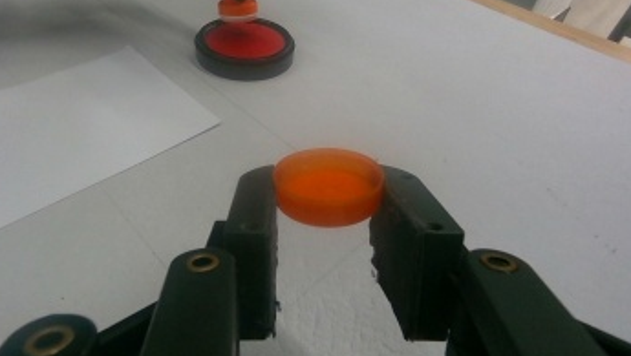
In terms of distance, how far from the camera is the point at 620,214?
0.214 m

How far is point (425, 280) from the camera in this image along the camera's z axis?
0.069 m

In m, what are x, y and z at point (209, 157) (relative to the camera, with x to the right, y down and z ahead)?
(-0.055, -0.010, 0.204)

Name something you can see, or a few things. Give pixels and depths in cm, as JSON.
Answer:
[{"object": "orange round cap", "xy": [328, 183], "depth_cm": 8.6}]

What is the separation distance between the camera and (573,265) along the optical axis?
0.186 m

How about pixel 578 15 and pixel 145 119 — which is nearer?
pixel 145 119

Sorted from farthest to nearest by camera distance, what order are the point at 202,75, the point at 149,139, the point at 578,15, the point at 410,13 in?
the point at 578,15 → the point at 410,13 → the point at 202,75 → the point at 149,139

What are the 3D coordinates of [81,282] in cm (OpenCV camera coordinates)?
(-9.1, 4.0, 14.8)

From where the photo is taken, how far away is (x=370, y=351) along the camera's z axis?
145 millimetres

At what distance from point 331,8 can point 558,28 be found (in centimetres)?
25.4

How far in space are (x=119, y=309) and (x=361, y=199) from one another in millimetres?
111

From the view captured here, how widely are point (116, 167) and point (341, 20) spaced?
0.230 metres

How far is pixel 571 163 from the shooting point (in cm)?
23.9

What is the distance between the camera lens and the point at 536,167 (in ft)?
0.763

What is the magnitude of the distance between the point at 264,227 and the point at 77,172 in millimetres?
161

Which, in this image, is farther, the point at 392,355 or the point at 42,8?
the point at 42,8

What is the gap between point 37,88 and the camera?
0.738ft

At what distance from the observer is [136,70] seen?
9.86 inches
